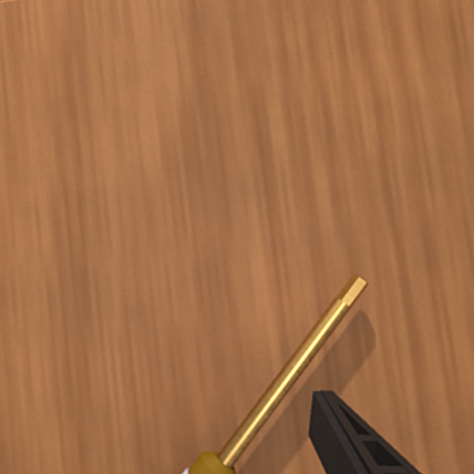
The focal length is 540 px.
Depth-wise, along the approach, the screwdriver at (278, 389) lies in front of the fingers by 4 cm.
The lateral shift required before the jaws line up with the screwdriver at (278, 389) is 4 cm to the right.
